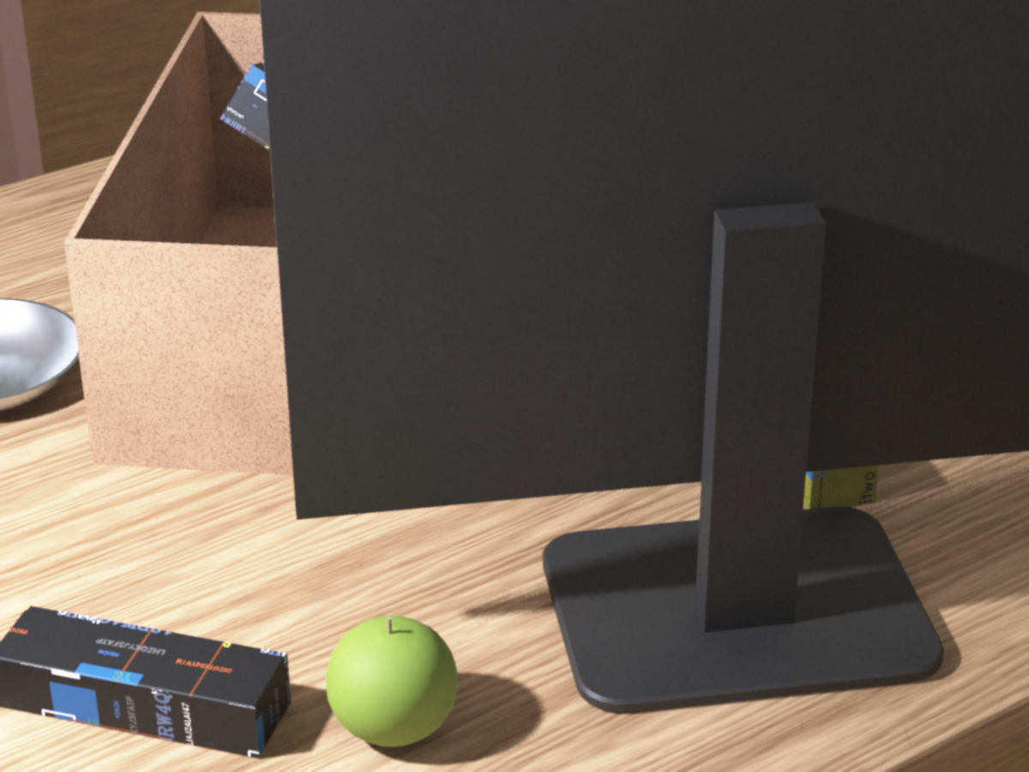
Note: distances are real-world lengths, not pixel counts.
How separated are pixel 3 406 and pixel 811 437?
57.0 cm

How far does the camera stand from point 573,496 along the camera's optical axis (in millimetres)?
1436

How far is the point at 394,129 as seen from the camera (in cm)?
112.2

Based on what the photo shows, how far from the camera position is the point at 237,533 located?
1402 millimetres

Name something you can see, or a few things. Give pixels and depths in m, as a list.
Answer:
- monitor [658, 298]: 1.201 m

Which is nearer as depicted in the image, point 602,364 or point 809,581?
point 602,364

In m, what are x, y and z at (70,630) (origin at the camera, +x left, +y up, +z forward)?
(0.256, -0.141, 1.258)

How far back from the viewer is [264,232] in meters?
1.744

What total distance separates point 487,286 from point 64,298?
58.4 centimetres

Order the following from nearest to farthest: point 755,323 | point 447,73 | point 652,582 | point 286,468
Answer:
1. point 447,73
2. point 755,323
3. point 652,582
4. point 286,468

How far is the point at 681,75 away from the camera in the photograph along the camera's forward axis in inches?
44.55

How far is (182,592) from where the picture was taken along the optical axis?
1.350 meters

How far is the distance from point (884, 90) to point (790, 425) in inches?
7.76

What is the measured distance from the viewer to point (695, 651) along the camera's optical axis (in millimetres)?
1283

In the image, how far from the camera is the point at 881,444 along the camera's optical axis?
4.193 feet

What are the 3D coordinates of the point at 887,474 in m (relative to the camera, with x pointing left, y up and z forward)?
(-0.249, -0.059, 1.455)

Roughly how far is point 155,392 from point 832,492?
448 millimetres

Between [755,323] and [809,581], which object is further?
[809,581]
